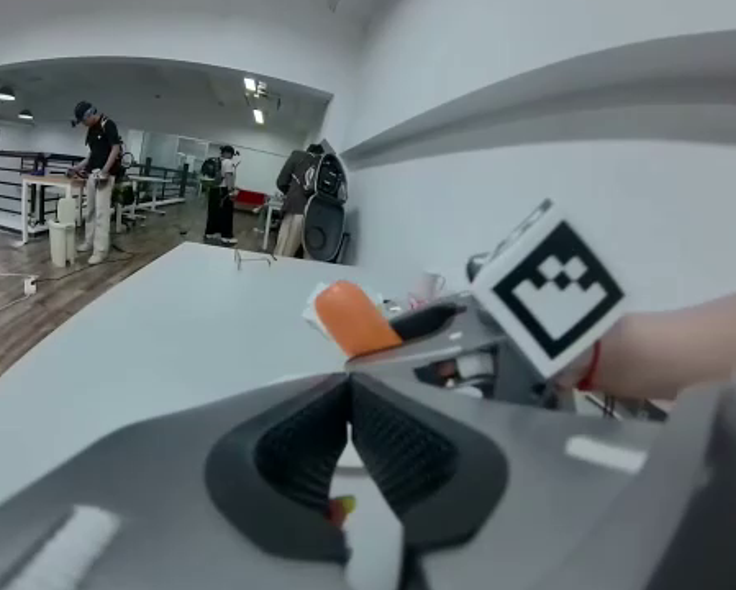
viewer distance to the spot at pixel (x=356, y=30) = 1.79 m
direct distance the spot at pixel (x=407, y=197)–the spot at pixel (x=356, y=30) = 2.37 m
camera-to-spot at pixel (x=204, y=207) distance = 4.13 m
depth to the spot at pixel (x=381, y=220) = 1.65 m
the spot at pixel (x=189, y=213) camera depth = 3.98 m
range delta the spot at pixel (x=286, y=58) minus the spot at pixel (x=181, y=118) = -1.21 m
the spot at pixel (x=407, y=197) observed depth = 1.36 m
